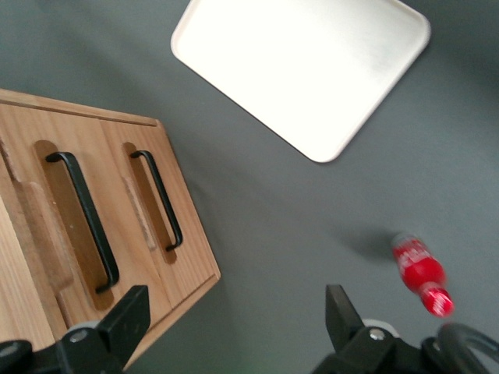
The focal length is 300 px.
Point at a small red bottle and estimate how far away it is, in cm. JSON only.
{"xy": [422, 273], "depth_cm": 37.6}
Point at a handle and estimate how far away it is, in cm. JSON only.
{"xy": [96, 227], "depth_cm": 33.3}
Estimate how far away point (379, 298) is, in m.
0.52
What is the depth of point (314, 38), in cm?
49.6
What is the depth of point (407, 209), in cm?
48.8
